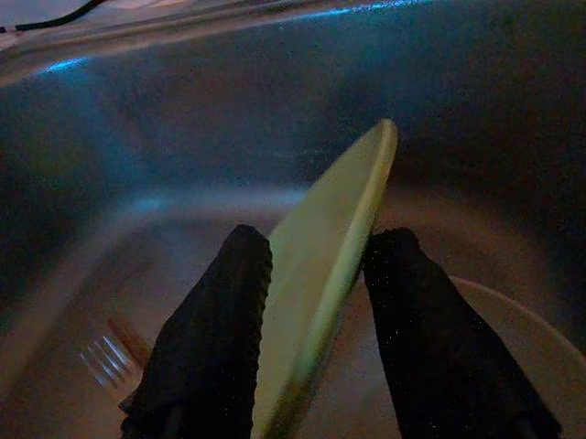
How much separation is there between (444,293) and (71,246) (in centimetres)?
37.1

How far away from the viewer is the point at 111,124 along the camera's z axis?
32.4 centimetres

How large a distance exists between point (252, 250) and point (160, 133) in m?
0.28

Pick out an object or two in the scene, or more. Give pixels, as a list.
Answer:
- green plate (320,275)
- pale dish (514,338)

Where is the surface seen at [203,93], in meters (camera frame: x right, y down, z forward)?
(-0.073, -0.100, 0.297)

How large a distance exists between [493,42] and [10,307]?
0.41 m

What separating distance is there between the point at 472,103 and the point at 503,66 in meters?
0.03

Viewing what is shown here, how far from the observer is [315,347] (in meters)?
0.07

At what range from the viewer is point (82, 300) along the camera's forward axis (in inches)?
13.20

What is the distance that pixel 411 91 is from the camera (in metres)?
0.26

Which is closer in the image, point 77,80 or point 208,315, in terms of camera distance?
point 208,315

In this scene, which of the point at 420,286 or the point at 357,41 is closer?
the point at 420,286

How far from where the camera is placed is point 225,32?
267 mm

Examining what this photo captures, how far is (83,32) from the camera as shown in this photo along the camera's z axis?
0.32m

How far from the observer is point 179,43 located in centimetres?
27.8

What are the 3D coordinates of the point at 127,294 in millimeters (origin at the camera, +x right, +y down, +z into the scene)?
(-151, 71, 332)

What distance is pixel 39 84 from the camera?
300 mm

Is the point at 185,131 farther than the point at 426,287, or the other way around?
the point at 185,131
